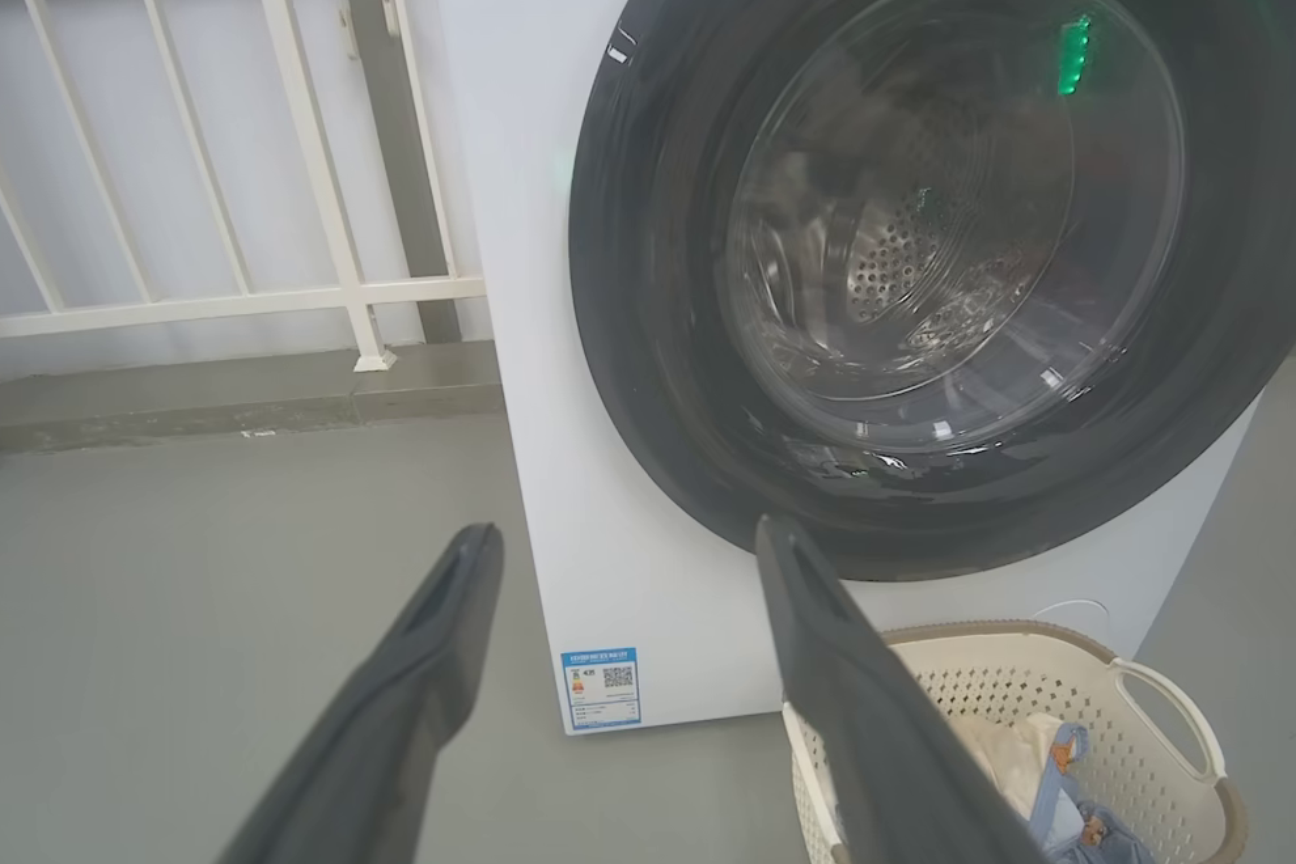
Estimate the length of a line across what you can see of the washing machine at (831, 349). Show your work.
Real size ≈ 51.6 cm
Opposite edges: (498, 349), (1288, 349)
Apparent size = 1288 - 498 = 790 px
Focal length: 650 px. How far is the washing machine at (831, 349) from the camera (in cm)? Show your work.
Depth = focal length · real size / apparent size = 650 · 51.6 / 790 = 42.5 cm
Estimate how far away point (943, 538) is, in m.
0.469
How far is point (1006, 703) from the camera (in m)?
0.559
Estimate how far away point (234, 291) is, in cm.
106.6
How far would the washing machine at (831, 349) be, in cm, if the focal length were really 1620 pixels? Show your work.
Depth = focal length · real size / apparent size = 1620 · 51.6 / 790 = 105.8 cm
